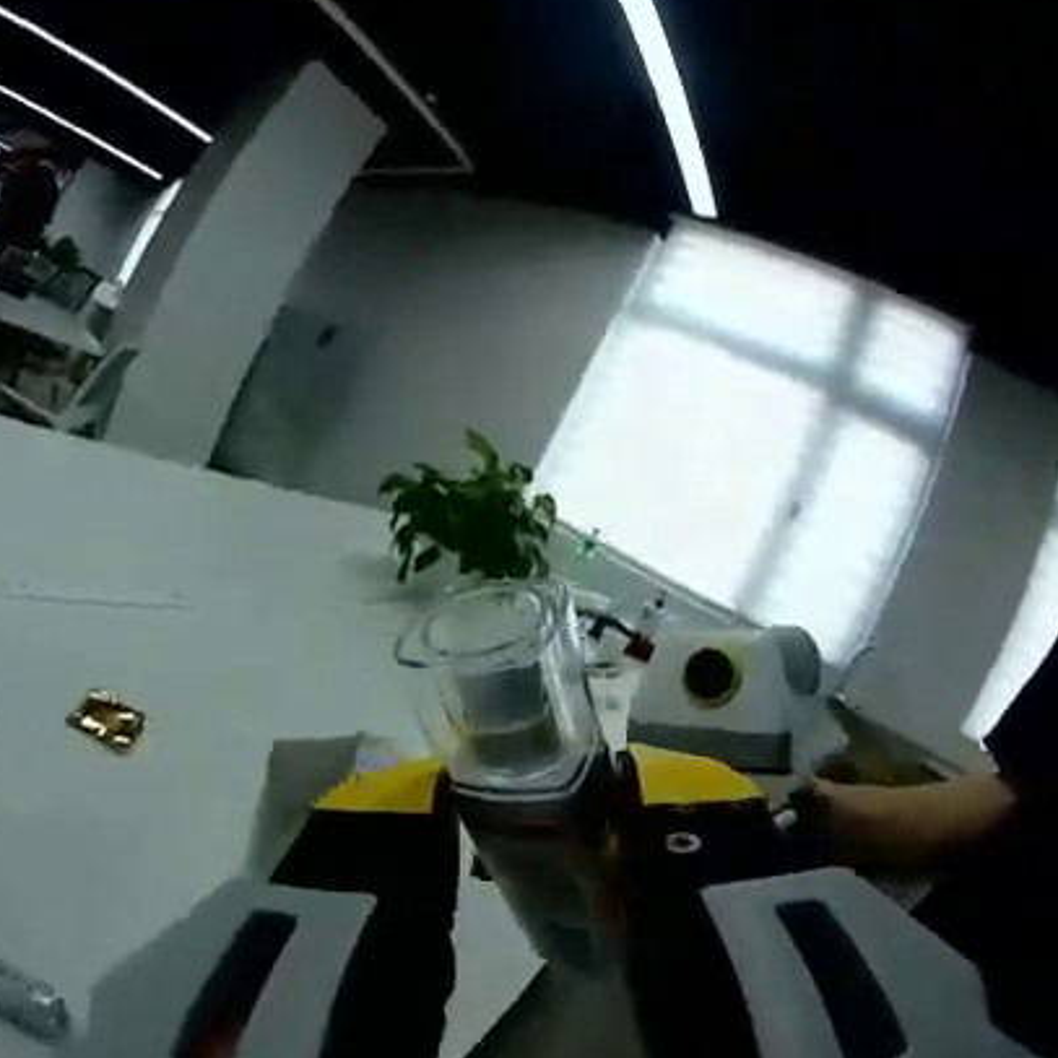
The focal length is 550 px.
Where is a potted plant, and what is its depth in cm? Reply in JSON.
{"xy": [484, 521], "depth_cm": 107.8}
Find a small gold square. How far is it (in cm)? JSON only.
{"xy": [110, 721], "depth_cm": 34.2}
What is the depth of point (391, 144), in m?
3.413
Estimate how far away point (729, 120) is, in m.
1.971
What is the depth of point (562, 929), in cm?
10.5
